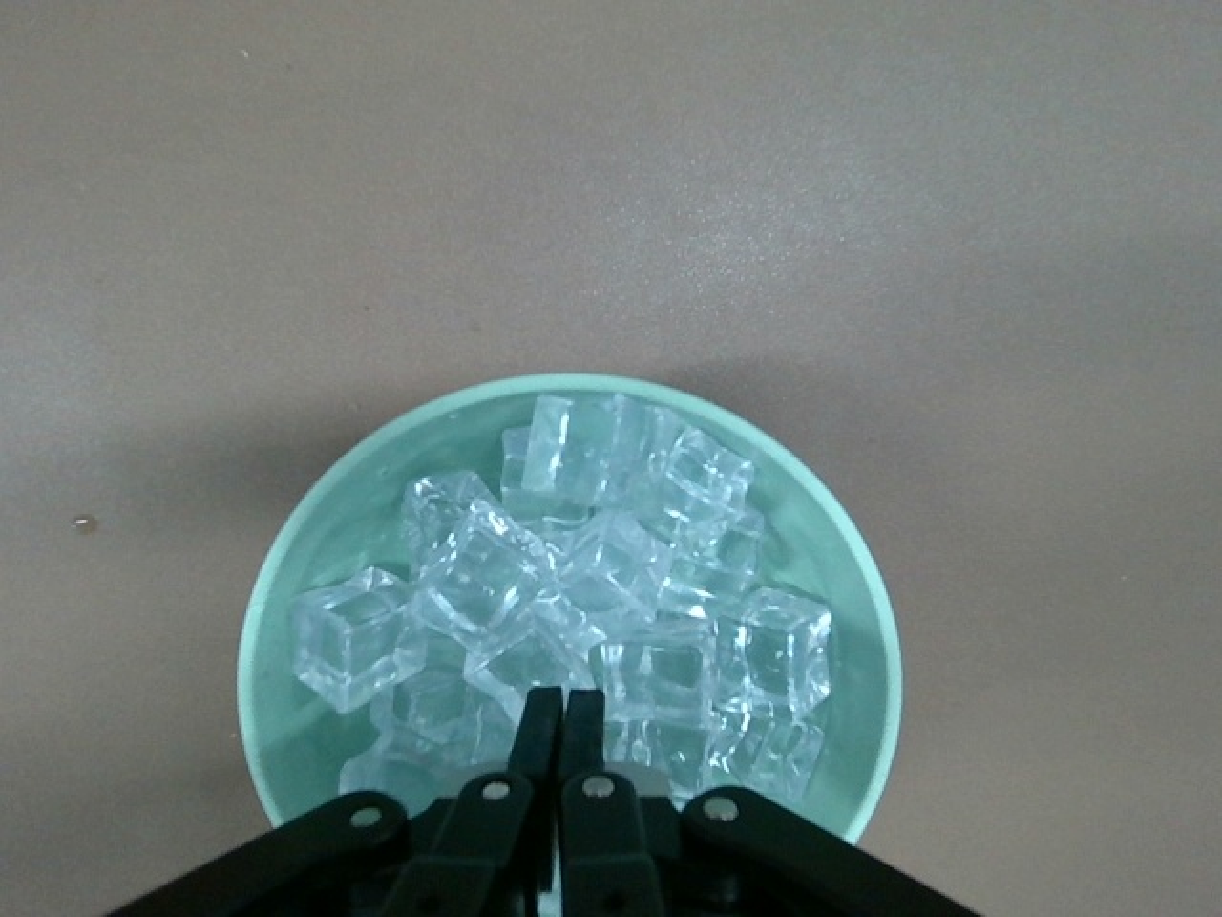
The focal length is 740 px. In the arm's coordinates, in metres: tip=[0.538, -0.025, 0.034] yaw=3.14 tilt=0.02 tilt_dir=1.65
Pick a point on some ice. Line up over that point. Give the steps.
Ice: at (577, 597)
Where the gripper would land: (574, 656)
Error right in the picture: about 0.003 m
Error up in the picture: about 0.029 m
Picture right, in the arm's axes = (cos(yaw), sin(yaw)) = (cos(3.14), sin(3.14)) = (-1.000, 0.002)
Picture up, in the arm's axes = (-sin(yaw), cos(yaw)) = (-0.002, -1.000)
Move = error right * picture right + error up * picture up = 0.003 * (-1.000, 0.002) + 0.029 * (-0.002, -1.000) = (-0.003, -0.029) m
Goal = tip + move = (0.538, -0.025) + (-0.003, -0.029) = (0.535, -0.054) m
Distance to move = sqrt((-0.003)^2 + (-0.029)^2) = 0.029 m
Lined up before moving (within 0.02 m)? 0.029 >= 0.02, so no
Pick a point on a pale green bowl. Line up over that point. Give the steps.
Pale green bowl: at (850, 554)
Where the gripper would land: (574, 656)
Error right in the picture: about 0.061 m
Error up in the picture: about 0.040 m
Picture right, in the arm's axes = (cos(yaw), sin(yaw)) = (cos(3.14), sin(3.14)) = (-1.000, 0.002)
Picture up, in the arm's axes = (-sin(yaw), cos(yaw)) = (-0.002, -1.000)
Move = error right * picture right + error up * picture up = 0.061 * (-1.000, 0.002) + 0.040 * (-0.002, -1.000) = (-0.061, -0.040) m
Goal = tip + move = (0.538, -0.025) + (-0.061, -0.040) = (0.477, -0.065) m
Distance to move = sqrt((-0.061)^2 + (-0.040)^2) = 0.073 m
Lined up before moving (within 0.02 m)? 0.073 >= 0.02, so no
